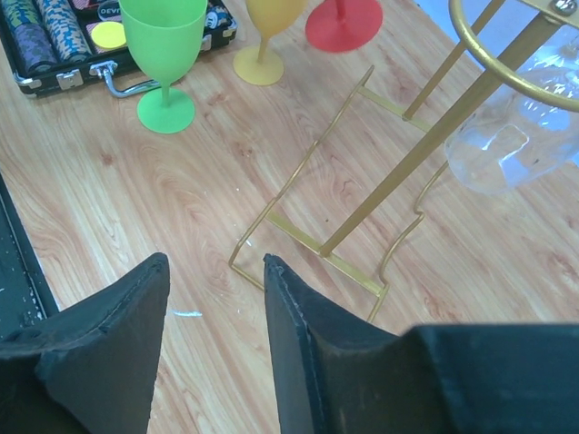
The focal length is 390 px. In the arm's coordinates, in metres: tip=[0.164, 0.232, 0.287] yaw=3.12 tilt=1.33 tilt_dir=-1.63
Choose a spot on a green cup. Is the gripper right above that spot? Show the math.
Green cup: pixel (166, 117)
Spot straight below the gripper: (189, 349)
Offset right in the picture ~ -0.041 m
Offset up in the picture ~ 0.284 m
Picture right, in the arm's axes = (cos(yaw), sin(yaw)) = (cos(3.12), sin(3.12)) = (-1.000, 0.022)
Picture up, in the arm's axes = (-sin(yaw), cos(yaw)) = (-0.022, -1.000)
Move = offset right * picture right + offset up * picture up = -0.041 * (-1.000, 0.022) + 0.284 * (-0.022, -1.000) = (0.035, -0.285) m
Goal = tip + move = (0.164, 0.232) + (0.035, -0.285) = (0.199, -0.053) m
Distance to move = sqrt(0.035**2 + (-0.285)**2) = 0.287 m
Lined up (within 0.02 m)? 0.287 >= 0.02, so no
